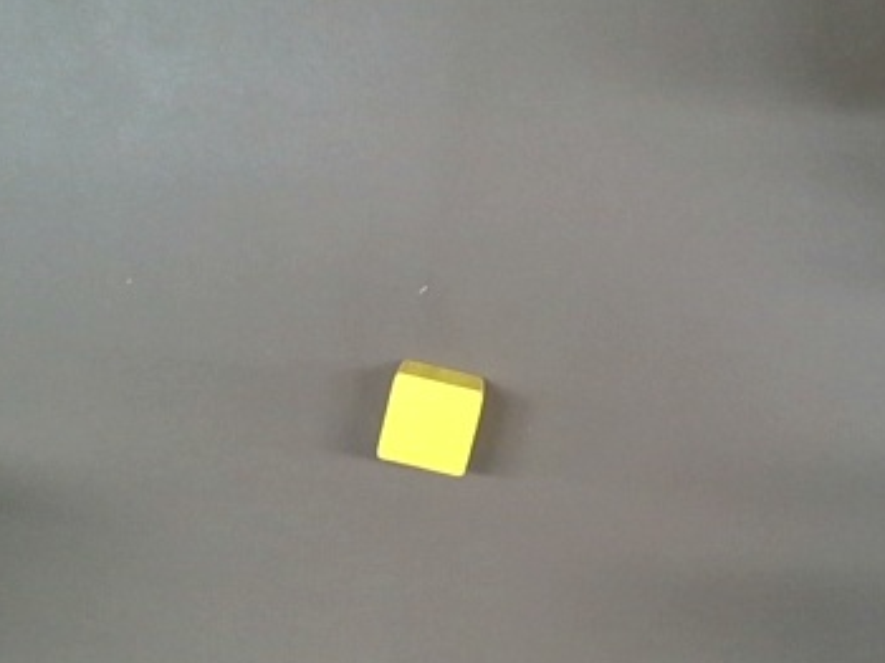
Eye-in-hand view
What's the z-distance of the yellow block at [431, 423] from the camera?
Looks like 535 mm.
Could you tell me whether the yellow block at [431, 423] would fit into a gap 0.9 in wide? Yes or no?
no
